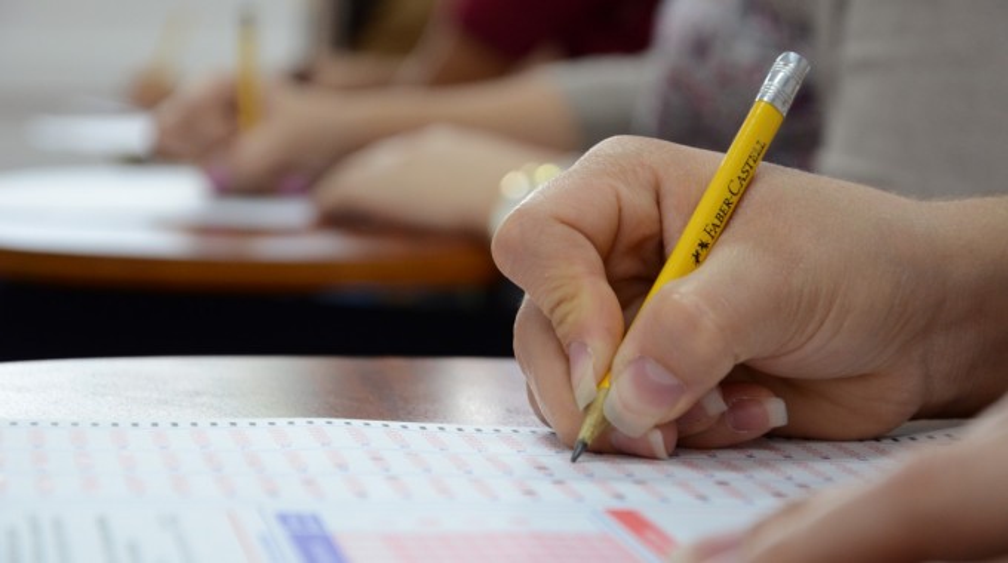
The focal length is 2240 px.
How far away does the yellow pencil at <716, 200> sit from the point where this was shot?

27.3 inches from the camera.

